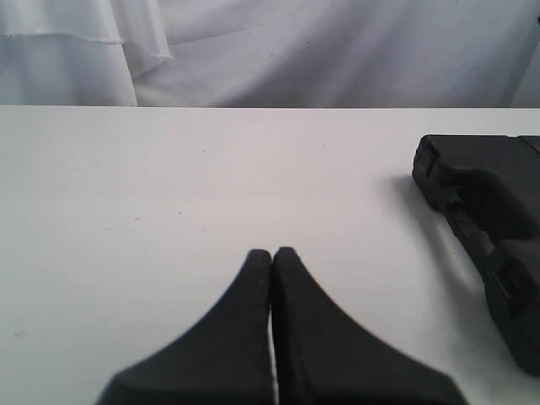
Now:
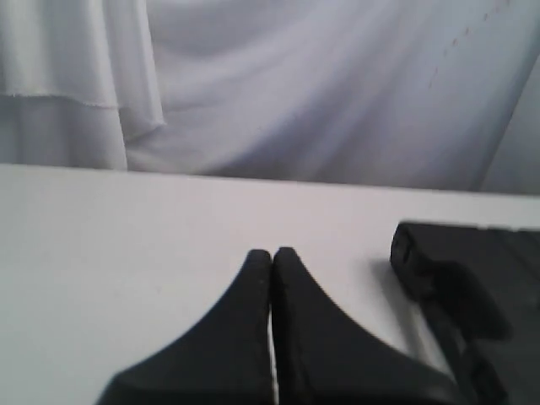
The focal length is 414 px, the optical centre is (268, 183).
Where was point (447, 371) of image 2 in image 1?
[473, 277]
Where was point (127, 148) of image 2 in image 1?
[135, 84]
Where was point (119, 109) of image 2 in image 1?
[122, 44]
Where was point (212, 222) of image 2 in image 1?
[225, 150]
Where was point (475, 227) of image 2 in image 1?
[504, 136]
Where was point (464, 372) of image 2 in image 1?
[492, 273]
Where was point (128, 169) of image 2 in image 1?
[137, 105]
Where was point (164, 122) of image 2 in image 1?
[170, 56]
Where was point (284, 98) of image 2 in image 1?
[295, 19]
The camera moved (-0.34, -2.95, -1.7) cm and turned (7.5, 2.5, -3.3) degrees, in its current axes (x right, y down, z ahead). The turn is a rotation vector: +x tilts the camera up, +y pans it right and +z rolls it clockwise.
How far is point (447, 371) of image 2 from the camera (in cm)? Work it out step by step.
Match in image 1: (473, 277)
Lens distortion: small
Corrected for the turn = (473, 277) rotated by (-7.5, -2.5, 3.3) degrees = (451, 345)
Shift in y = 345 - 371 = -26 px
Pixels from centre = 345 - 183 = 162 px
Depth = (focal length * move down - pixels from centre * move ahead) / shift = (414 * (-2.95) - 162 * (-1.7)) / (-26) = (-1221.3 - (-275.4)) / (-26) = -945.9 / (-26) = 36.4 cm
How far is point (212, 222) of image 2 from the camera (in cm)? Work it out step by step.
Match in image 1: (225, 150)
Lens distortion: small
Corrected for the turn = (225, 150) rotated by (-7.5, -2.5, 3.3) degrees = (207, 201)
Shift in y = 201 - 222 = -21 px
Pixels from centre = 201 - 183 = 18 px
Depth = (focal length * move down - pixels from centre * move ahead) / shift = (414 * (-2.95) - 18 * (-1.7)) / (-21) = (-1221.3 - (-30.6)) / (-21) = -1190.7 / (-21) = 56.7 cm
